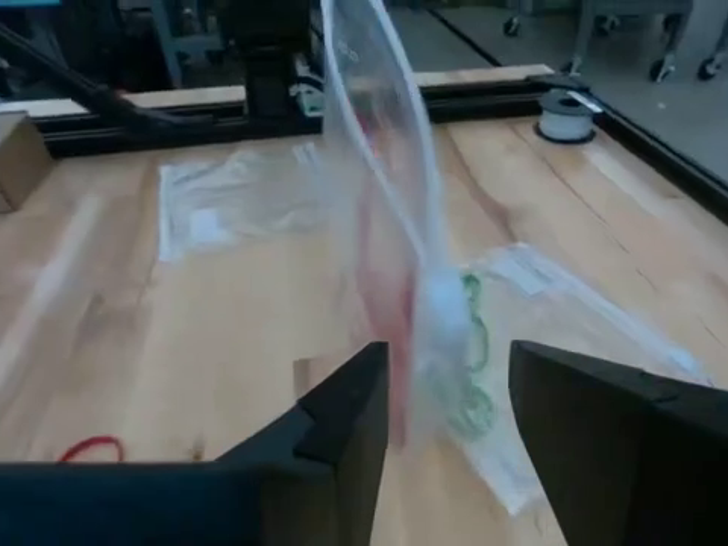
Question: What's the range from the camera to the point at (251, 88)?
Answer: approximately 528 mm

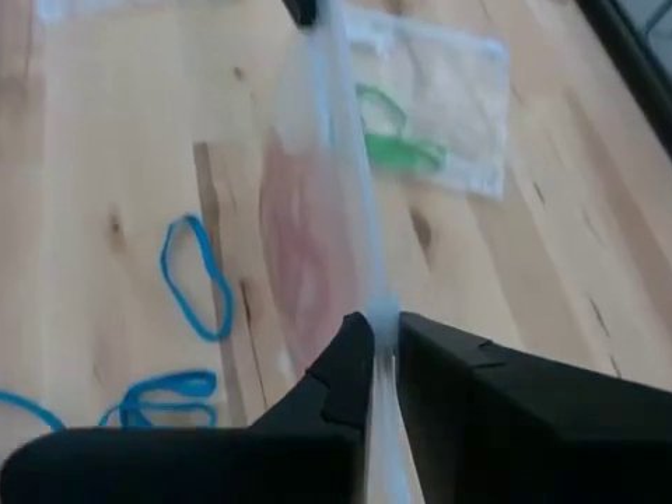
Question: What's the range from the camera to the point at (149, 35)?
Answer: approximately 328 mm

